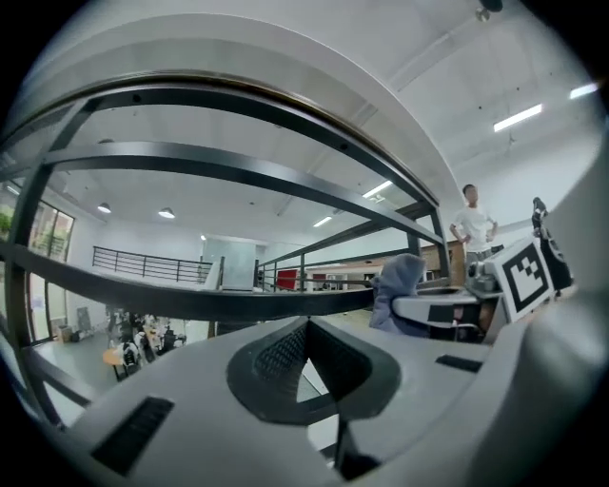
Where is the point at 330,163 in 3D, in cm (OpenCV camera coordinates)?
(60.7, -217.2, 348.4)

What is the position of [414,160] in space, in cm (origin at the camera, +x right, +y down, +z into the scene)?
(272.7, -217.4, 286.6)

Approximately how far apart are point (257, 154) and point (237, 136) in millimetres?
714

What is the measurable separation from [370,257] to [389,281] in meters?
0.847

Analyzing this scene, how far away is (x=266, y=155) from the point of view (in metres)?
3.400

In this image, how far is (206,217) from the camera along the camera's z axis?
5.481 metres

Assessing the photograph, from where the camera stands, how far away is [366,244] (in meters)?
5.604

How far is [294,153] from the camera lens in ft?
10.992

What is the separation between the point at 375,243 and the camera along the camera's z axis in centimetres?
525.4

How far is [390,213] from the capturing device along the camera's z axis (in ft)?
1.293

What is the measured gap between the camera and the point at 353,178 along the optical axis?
3.978 metres

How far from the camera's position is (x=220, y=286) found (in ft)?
16.192

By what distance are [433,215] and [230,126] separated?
3909mm

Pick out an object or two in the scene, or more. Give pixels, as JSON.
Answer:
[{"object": "cloth", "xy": [399, 286]}, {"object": "white shirt", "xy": [473, 224]}]
